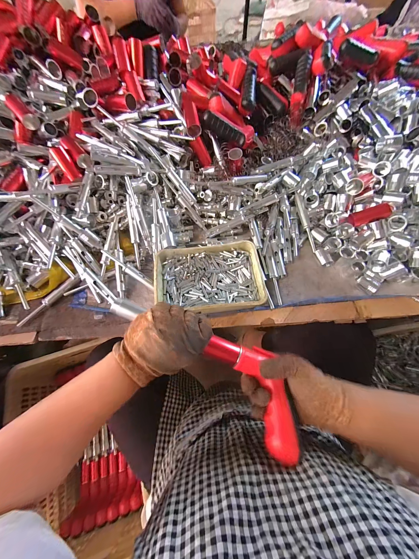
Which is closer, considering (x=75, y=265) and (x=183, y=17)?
(x=75, y=265)

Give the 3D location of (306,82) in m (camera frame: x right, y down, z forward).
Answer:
(0.242, -0.489, 0.516)

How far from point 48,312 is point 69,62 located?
1.775 ft

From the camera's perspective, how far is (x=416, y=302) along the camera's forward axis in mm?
398

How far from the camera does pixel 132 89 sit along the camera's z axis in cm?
43.9

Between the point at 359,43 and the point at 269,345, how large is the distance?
84.1 centimetres

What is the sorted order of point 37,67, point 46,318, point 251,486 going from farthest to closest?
point 37,67
point 46,318
point 251,486

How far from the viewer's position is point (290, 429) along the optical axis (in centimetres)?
24.5

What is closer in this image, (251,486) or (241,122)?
(251,486)

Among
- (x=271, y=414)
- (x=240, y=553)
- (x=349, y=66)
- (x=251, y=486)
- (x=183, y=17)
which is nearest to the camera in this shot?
(x=240, y=553)

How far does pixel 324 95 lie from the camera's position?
0.51m

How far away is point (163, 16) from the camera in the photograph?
31.01 inches

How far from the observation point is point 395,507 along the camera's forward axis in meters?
0.20

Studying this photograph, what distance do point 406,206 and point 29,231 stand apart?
774 mm

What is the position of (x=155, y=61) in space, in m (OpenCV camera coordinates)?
(-0.122, -0.487, 0.464)

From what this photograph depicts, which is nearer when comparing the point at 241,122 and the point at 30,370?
the point at 241,122

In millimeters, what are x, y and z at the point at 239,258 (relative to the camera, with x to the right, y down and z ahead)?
(62, -44, 427)

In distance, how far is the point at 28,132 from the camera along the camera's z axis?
0.44 metres

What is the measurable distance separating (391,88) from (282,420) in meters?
0.71

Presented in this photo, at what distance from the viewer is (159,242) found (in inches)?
17.27

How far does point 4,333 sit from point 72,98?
1.713 ft

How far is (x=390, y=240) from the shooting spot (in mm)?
414

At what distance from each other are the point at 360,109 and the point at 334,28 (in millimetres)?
313
